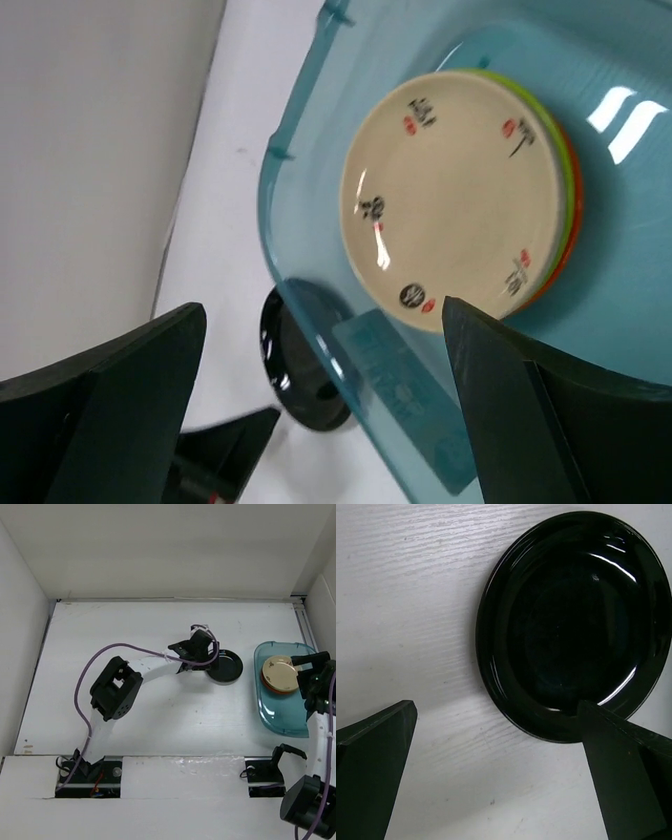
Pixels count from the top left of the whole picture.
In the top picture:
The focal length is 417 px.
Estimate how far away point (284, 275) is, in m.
0.30
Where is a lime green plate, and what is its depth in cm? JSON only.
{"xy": [538, 106], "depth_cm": 20.0}
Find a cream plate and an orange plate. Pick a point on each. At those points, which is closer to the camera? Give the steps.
Cream plate: at (455, 199), depth: about 24.3 cm
Orange plate: at (553, 277), depth: about 22.1 cm
Comparison: 22.1 < 24.3
Closer: orange plate
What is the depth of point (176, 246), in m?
0.66
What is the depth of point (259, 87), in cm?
45.2
